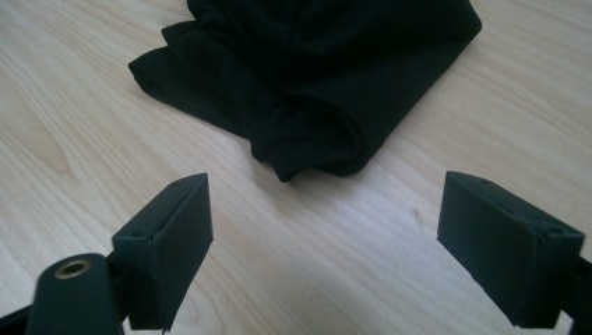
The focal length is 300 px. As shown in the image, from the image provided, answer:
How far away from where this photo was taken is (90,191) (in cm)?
15.7

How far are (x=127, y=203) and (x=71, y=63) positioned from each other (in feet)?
0.388

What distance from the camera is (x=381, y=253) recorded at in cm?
14.7

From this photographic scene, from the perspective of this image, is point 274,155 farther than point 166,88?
No

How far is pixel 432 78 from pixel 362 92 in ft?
0.191

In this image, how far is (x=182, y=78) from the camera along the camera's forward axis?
0.192 meters

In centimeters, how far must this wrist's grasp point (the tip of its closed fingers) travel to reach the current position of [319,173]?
5.5

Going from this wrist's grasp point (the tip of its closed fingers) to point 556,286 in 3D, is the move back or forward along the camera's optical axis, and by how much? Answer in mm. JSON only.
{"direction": "back", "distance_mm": 49}

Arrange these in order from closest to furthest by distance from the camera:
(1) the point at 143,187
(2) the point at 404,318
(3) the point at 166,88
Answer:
(2) the point at 404,318 → (1) the point at 143,187 → (3) the point at 166,88

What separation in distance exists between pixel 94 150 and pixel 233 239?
0.097 metres

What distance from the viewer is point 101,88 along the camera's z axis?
0.192 meters

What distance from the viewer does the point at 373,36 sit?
0.625 feet

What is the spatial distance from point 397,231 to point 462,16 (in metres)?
0.161

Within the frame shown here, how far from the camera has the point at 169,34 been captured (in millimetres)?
206

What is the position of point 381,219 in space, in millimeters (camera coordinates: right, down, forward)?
(44, 27, 156)

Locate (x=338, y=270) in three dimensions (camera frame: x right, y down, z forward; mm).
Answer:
(20, 48, 143)

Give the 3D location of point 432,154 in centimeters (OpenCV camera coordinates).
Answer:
(8.0, -0.8, 17.8)

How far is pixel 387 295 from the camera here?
0.138 meters

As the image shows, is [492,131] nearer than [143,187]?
No

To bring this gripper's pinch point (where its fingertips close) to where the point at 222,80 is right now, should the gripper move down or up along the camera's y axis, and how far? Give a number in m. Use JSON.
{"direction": "up", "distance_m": 0.059}

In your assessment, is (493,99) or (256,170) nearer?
(256,170)

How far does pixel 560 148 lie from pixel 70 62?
0.319 m

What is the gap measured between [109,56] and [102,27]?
0.034 meters

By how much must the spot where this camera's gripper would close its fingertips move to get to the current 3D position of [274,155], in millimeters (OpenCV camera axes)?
(-19, -12, 39)

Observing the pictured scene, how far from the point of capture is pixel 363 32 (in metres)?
0.187

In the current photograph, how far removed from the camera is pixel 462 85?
8.16 inches

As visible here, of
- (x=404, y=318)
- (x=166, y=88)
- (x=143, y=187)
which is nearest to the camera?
(x=404, y=318)
